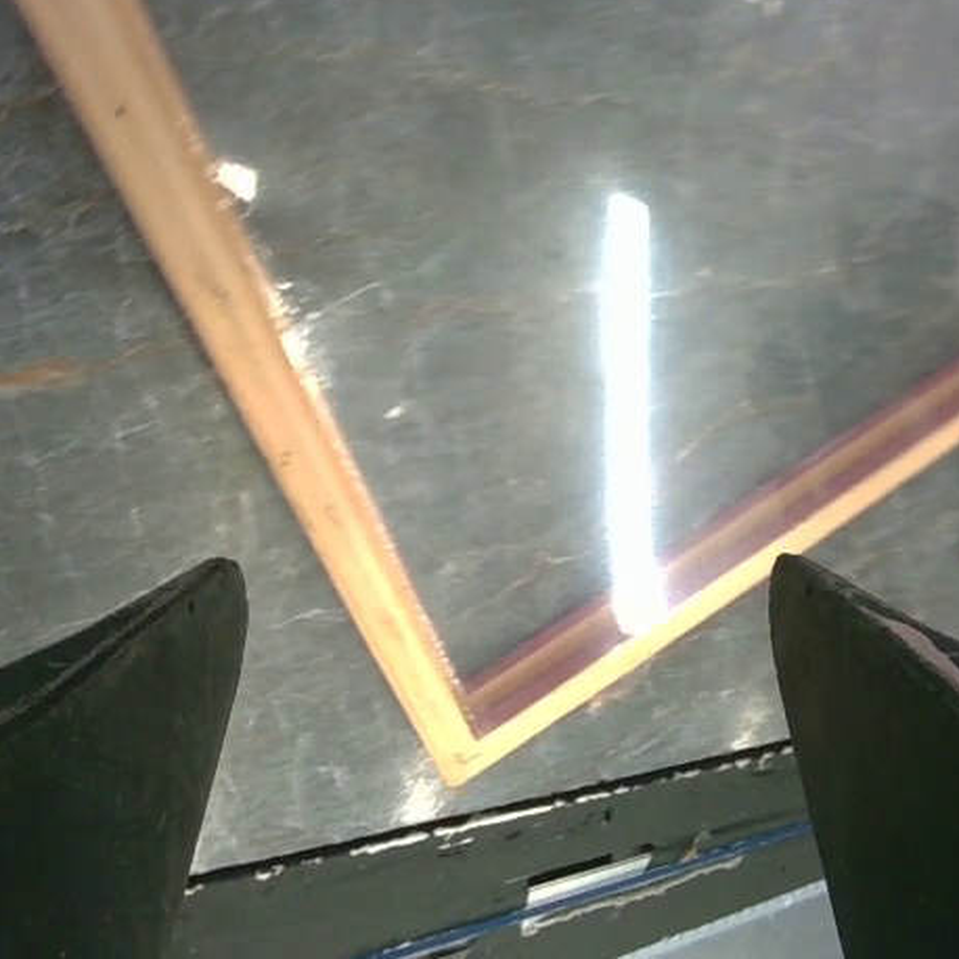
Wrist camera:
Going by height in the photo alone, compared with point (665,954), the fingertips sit higher.
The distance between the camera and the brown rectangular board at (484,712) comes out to 12 inches.
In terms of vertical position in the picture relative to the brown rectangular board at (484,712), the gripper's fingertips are further up.
